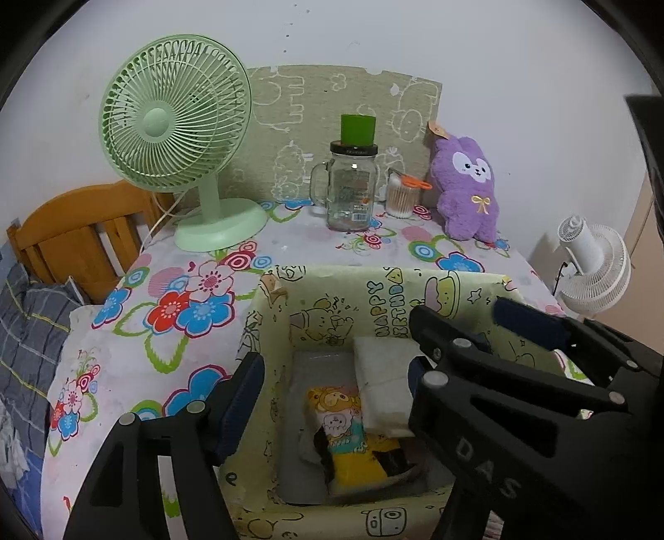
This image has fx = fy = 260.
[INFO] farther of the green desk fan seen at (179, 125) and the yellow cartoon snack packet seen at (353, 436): The green desk fan
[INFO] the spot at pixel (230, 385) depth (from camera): 8.6 cm
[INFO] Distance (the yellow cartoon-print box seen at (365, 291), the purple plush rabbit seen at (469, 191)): 34.7 cm
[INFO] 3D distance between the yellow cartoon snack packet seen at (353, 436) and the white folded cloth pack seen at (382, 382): 4.2 cm
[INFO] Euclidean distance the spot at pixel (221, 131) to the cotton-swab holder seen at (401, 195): 32.4 cm
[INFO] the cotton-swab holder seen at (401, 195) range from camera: 43.5 cm
